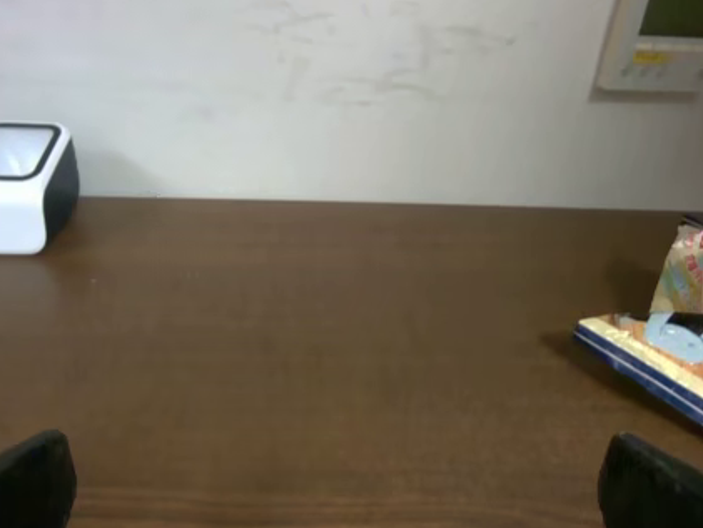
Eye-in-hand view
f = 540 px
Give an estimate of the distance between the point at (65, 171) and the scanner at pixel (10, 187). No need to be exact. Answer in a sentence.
They're about 7 centimeters apart.
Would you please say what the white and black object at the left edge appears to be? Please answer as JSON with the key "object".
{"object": "a boxy white and black device with a light panel on its face, possibly a scanner"}
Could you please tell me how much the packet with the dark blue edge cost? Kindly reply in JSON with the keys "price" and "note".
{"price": null, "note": "The price can't be told from the photo."}
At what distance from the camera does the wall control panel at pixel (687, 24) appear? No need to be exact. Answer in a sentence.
The camera is 56 centimeters from the wall control panel at pixel (687, 24).
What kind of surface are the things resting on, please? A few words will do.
A dark brown, wood-look tabletop.
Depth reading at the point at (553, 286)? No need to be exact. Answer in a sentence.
I'd estimate 50 centimeters.
